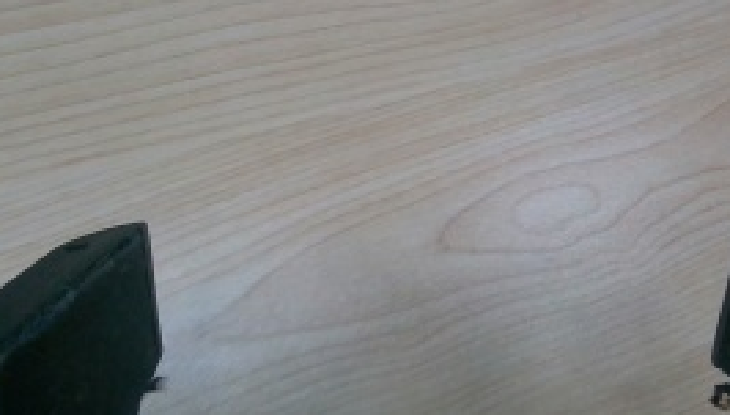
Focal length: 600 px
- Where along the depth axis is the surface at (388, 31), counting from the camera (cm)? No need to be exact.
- That's 18cm.
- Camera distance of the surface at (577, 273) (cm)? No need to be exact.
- About 14cm.
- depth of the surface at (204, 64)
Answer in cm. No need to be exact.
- The surface at (204, 64) sits about 17cm away.
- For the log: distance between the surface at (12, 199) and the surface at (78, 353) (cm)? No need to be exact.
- The distance is about 9cm.
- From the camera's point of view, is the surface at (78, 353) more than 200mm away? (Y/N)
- N.
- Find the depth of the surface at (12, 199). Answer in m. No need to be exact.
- It's about 0.14m away.
